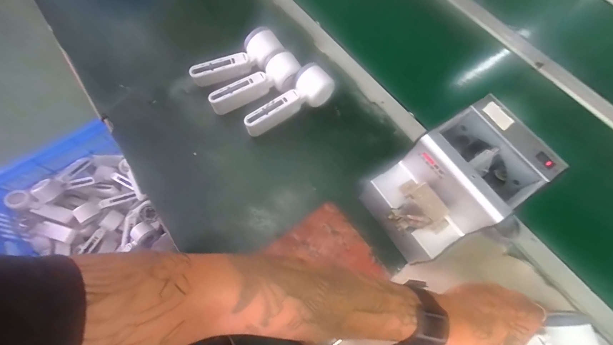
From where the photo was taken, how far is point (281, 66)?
0.466 m

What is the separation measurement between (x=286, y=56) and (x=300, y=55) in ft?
0.313

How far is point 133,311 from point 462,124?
404mm

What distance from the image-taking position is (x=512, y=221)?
0.423 m

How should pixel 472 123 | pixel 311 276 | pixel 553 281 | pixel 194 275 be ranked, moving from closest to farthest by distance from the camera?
pixel 194 275
pixel 311 276
pixel 472 123
pixel 553 281

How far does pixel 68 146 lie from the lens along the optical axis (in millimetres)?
739

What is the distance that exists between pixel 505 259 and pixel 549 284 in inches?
2.28

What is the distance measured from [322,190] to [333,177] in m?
0.029

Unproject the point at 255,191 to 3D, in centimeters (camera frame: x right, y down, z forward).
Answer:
(-8.4, 3.2, 46.4)

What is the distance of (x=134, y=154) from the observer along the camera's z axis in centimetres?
44.3

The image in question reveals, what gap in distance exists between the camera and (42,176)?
0.775 metres

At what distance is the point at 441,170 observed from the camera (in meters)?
0.331

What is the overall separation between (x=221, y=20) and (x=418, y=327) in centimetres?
88.1

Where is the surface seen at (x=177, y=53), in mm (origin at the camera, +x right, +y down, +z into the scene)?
(-366, -336, 805)

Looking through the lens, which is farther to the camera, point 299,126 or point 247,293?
point 299,126

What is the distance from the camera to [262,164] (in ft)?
1.538

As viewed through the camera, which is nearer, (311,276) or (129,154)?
(311,276)

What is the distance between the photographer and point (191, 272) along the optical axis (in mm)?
229

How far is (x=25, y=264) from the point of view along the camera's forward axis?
0.192m

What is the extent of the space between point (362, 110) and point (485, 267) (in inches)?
12.25

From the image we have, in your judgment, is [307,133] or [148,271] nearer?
[148,271]

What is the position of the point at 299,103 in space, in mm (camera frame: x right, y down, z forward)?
(-12, -115, 474)

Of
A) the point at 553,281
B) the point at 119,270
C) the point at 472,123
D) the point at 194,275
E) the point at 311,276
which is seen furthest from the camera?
the point at 553,281
